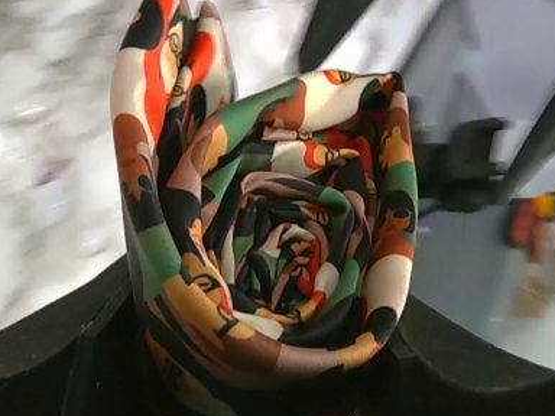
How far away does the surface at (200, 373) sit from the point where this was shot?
The depth is 8.8 cm.
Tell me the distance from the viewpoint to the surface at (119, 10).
35.9 cm, roughly.
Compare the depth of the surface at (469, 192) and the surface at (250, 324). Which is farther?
the surface at (469, 192)
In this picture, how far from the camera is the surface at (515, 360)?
Its depth is about 7.3 cm.
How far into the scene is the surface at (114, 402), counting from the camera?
Maybe 8.9 cm.
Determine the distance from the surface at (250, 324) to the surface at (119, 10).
Roughly 31.8 cm.
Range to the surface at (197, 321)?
8.3 cm.
